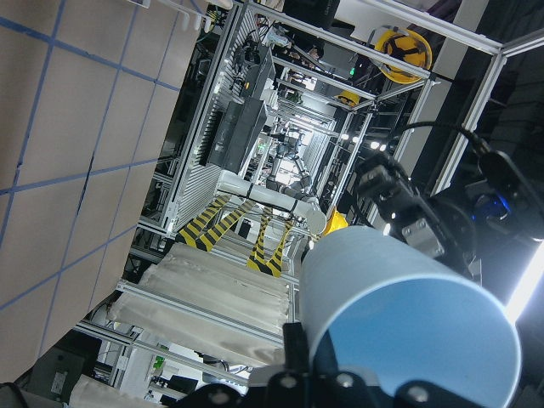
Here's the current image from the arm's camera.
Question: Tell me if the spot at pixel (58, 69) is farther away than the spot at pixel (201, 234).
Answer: No

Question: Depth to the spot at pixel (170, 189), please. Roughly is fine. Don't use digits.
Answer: One thousand nine hundred ninety-two millimetres

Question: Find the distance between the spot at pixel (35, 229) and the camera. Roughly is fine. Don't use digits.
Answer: Seven hundred thirty-eight millimetres

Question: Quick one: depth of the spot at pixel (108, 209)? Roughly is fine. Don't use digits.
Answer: One thousand sixty-two millimetres

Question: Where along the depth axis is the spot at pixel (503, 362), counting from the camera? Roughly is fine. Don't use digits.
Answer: One hundred forty-nine millimetres

